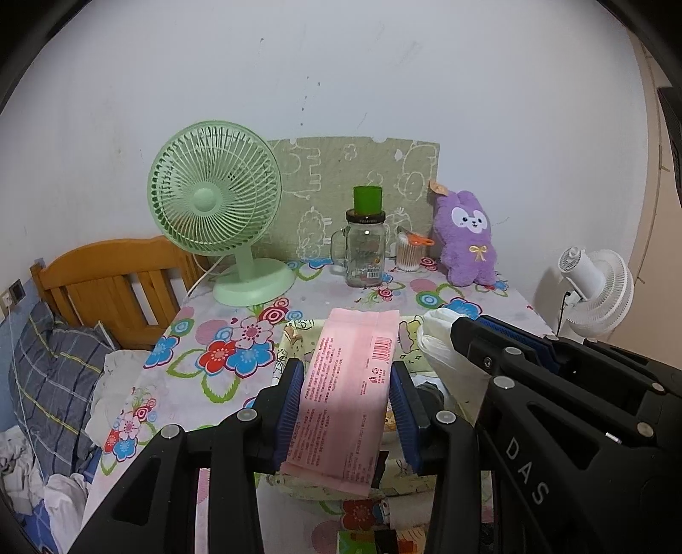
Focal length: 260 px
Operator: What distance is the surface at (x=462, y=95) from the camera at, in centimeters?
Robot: about 41.7 cm
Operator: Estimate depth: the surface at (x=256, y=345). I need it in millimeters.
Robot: about 372 mm
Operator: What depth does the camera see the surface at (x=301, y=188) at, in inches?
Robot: about 21.0 in
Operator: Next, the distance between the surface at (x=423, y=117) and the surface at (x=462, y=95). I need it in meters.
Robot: about 0.123 m
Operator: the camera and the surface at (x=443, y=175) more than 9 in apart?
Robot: yes
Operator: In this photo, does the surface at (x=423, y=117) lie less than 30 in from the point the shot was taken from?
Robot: yes
